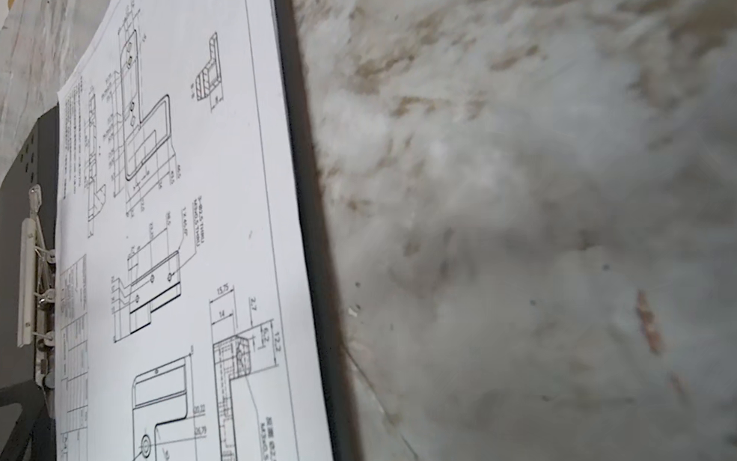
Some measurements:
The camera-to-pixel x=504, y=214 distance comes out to eleven centimetres.
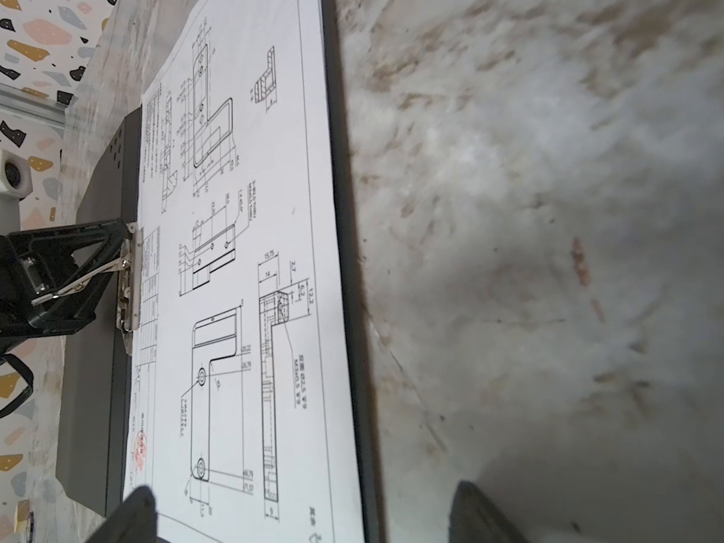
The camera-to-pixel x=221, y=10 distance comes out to twenty-three centimetres.
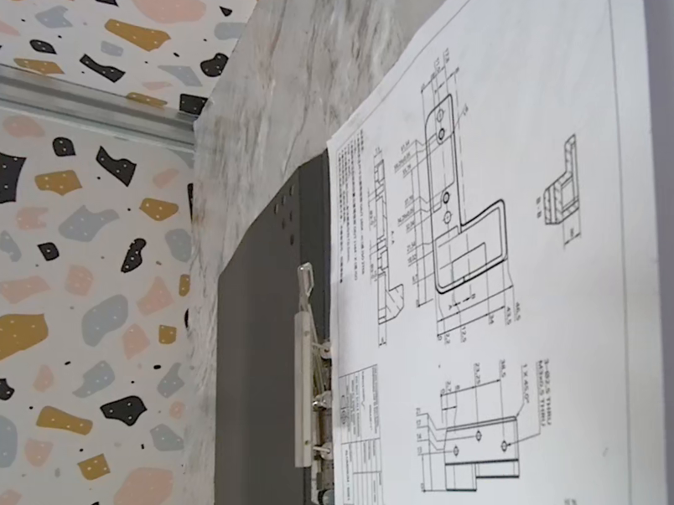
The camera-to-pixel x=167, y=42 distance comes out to sixty-seven centimetres.
